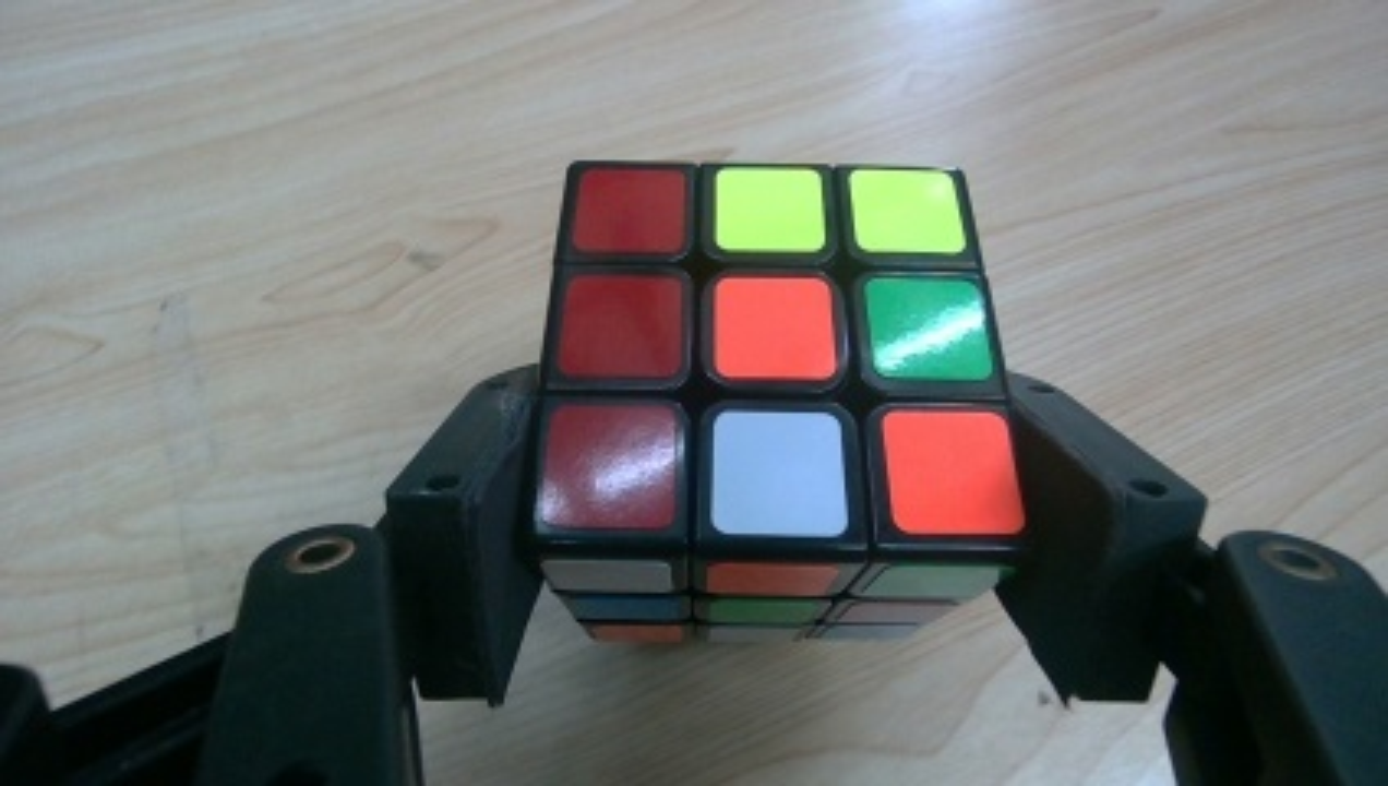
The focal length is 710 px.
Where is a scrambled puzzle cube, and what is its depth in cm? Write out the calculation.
Pixel: (770, 378)
Opposite edges: (541, 401), (1006, 401)
Apparent size = 1006 - 541 = 465 px
Physical size ~ 5.7 cm
Depth = focal length * physical size / apparent size = 710 * 5.7 / 465 = 8.7 cm
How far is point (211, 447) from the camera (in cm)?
15.9
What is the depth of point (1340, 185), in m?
0.215
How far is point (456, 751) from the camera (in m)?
0.132
